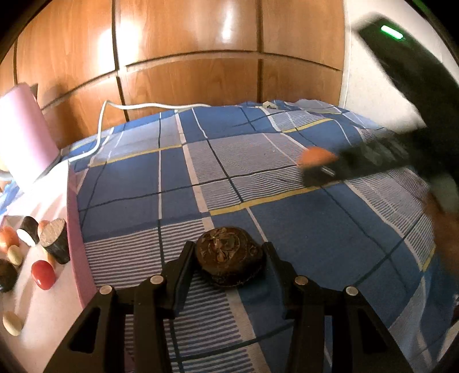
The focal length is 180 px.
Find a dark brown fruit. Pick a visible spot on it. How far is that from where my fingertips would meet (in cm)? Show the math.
Where the fingertips would meet: at (227, 245), depth ≈ 13.1 cm
Dark brown fruit: at (230, 258), depth ≈ 9.5 cm
Ahead = object depth - fingertip depth = 9.5 - 13.1 = -3.6 cm
Right of the fingertips ≈ 0.1 cm
Down from the fingertips ≈ -0.2 cm
Straight-line distance = sqrt(ahead^2 + right^2 + down^2) = sqrt((-3.6)^2 + 0.1^2 + (-0.2)^2) = 3.6 cm
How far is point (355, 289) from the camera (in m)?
0.06
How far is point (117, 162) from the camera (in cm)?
23.1
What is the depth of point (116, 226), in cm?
14.1
